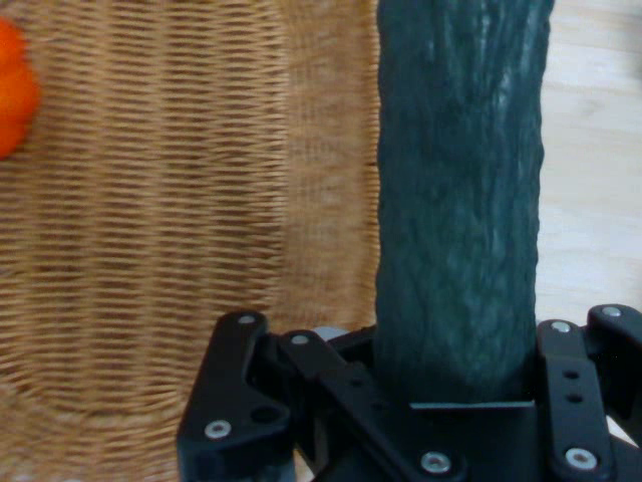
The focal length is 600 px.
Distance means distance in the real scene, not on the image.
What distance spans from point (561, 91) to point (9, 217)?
0.950 ft

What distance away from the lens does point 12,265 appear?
288 millimetres

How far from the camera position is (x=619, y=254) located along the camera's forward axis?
1.058ft

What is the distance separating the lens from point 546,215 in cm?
32.3

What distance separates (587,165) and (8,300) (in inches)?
11.80

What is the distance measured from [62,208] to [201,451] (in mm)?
217

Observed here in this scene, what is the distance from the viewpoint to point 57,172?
29.1 cm

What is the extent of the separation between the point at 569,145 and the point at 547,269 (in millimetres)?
69

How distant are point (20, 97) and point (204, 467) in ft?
0.76

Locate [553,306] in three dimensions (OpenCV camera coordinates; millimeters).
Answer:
(120, 34, 316)

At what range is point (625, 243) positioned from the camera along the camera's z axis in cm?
32.4

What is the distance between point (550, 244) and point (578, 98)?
83 millimetres

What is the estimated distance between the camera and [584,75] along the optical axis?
1.100 ft

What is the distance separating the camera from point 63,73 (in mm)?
293

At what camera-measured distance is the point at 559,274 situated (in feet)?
1.04

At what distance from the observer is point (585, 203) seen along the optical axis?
0.33 meters

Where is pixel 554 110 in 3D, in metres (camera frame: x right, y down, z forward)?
(0.126, -0.070, 0.332)

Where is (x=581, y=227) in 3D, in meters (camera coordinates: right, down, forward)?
(0.137, -0.007, 0.323)
